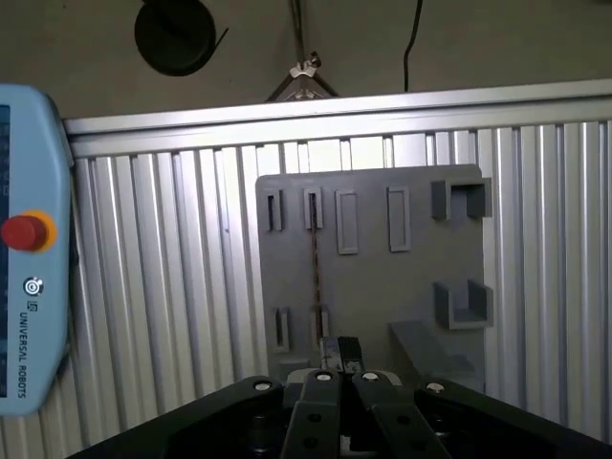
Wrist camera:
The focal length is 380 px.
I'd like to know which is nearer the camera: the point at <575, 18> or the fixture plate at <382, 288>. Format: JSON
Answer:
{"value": "fixture plate at <382, 288>"}
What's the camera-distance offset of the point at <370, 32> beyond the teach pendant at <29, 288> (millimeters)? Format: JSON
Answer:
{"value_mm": 765}
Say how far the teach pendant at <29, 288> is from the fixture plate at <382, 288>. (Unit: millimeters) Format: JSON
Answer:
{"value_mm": 315}
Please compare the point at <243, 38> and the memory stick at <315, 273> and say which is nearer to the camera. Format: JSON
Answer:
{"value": "memory stick at <315, 273>"}
